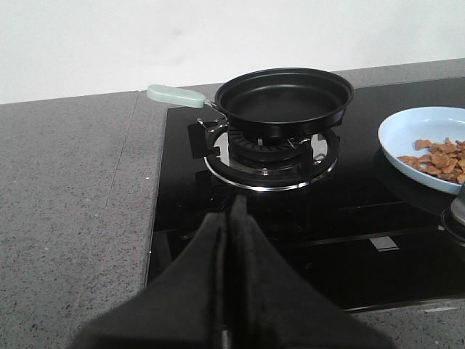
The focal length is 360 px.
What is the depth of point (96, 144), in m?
0.542
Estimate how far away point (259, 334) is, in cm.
6.5
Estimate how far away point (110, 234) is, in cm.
38.2
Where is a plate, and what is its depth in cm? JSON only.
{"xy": [434, 123], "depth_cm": 49.6}
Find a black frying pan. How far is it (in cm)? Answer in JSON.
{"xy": [283, 102], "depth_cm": 48.2}
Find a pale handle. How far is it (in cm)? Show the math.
Position in the image: (162, 94)
Endpoints: (147, 90), (205, 101)
Span in the image = sqrt((205 - 147)**2 + (101 - 90)**2) = 59 px
True span ~ 6.4 cm
Distance from the camera = focal length * true span / span in the image = 360 * 6.4 / 59 = 39.1 cm
